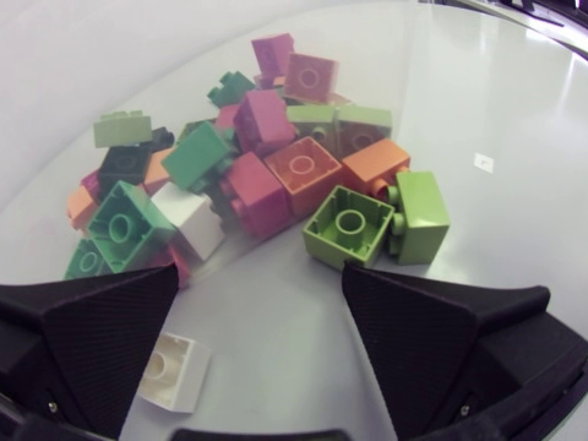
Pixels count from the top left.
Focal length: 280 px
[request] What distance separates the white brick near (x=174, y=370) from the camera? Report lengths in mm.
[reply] About 91 millimeters.
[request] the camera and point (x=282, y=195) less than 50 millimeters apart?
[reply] no
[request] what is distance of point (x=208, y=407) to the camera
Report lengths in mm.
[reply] 98 millimeters.
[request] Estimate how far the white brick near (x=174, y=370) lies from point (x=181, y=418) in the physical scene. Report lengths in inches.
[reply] Close to 1.2 inches.
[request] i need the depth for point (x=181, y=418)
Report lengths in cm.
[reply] 9.4 centimeters, roughly.
